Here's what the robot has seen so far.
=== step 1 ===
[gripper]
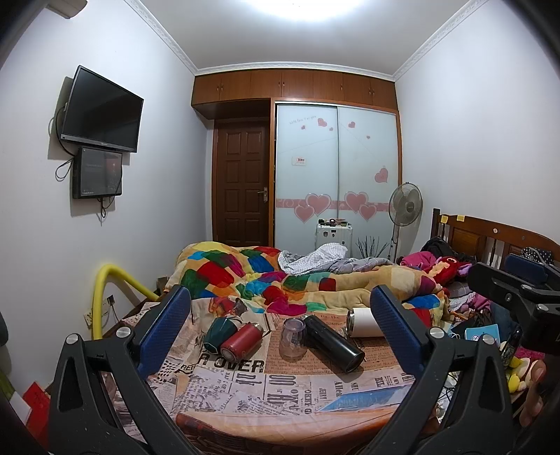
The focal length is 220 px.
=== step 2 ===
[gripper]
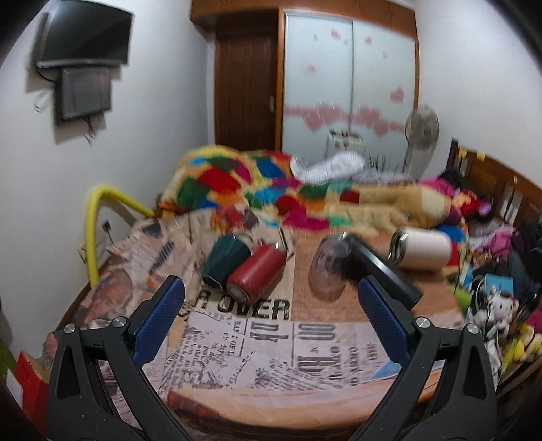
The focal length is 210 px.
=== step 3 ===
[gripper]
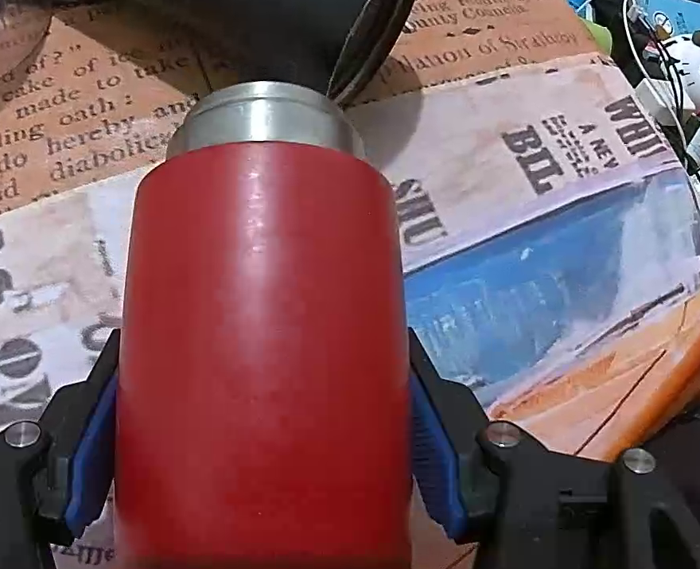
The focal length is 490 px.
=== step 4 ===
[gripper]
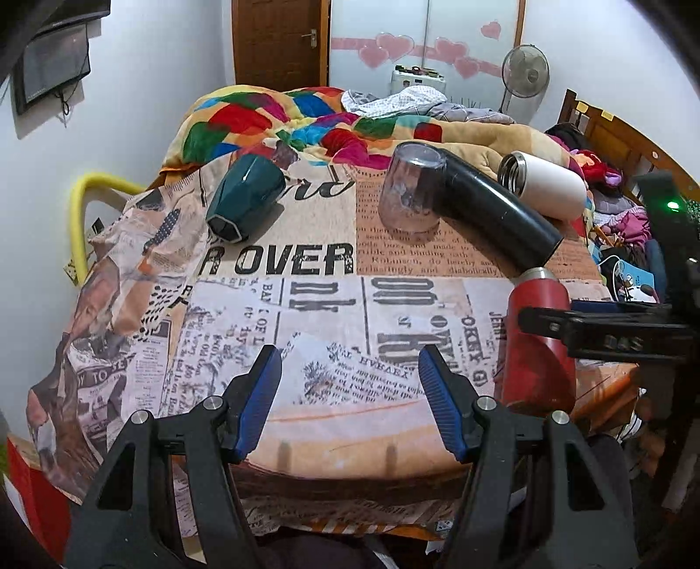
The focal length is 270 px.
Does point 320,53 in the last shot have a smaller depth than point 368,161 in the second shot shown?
yes
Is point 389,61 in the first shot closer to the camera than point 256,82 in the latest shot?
yes
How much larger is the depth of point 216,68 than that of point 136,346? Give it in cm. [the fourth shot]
143 centimetres
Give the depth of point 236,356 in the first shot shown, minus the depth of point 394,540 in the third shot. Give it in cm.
34 centimetres
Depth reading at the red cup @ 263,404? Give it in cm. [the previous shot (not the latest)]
8 centimetres
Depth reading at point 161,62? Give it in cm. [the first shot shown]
136 centimetres
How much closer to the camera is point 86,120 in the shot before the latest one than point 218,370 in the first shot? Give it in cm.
26 centimetres
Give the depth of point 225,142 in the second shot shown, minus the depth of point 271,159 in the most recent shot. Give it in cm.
233 centimetres
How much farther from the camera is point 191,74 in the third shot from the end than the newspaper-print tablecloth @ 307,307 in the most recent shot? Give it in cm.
165 centimetres
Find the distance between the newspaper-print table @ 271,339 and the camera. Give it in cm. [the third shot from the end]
27 centimetres
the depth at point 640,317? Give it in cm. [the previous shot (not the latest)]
17 centimetres
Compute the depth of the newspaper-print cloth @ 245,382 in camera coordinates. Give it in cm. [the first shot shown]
38 centimetres
